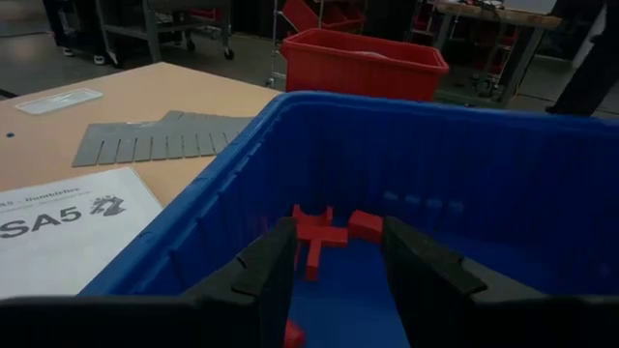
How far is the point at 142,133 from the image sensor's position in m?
0.714

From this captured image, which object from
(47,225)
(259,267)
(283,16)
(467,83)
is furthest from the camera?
(467,83)

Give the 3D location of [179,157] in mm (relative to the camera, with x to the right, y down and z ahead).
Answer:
(-275, -41, 649)

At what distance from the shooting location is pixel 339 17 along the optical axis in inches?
123.95

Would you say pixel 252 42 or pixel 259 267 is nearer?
pixel 259 267

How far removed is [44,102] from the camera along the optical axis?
79.2cm

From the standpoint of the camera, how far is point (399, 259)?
0.089m

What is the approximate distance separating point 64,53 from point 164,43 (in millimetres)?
1090

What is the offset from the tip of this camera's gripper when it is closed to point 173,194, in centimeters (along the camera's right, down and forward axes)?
(-25.2, 1.3, 43.7)

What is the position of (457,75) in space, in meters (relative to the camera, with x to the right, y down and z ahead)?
(1.686, -1.162, 3.583)

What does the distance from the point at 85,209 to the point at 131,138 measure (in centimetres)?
27.8

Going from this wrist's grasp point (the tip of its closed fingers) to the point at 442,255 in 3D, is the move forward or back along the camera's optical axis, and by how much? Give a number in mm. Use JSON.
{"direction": "back", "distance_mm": 34}

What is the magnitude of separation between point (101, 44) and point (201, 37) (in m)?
1.730

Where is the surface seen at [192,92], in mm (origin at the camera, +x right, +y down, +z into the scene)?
(-368, -262, 968)

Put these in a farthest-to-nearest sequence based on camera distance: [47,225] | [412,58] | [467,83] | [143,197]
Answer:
[467,83], [412,58], [143,197], [47,225]

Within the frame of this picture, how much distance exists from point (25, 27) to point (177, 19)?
1.978m

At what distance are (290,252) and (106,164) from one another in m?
0.640

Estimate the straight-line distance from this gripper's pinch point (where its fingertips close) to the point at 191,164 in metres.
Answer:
0.580

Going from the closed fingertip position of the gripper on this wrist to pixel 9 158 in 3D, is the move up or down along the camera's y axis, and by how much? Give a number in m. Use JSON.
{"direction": "up", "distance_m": 0.054}

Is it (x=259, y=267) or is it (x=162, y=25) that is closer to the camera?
(x=259, y=267)

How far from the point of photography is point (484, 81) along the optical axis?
3304 mm

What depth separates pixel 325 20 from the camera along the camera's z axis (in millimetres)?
2978

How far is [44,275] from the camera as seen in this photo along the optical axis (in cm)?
35.5

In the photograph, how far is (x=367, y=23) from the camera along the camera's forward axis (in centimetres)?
344.0

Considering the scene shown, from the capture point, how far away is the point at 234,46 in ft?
14.389

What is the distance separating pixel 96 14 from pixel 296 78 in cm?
308.8

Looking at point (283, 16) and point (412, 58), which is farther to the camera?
point (283, 16)
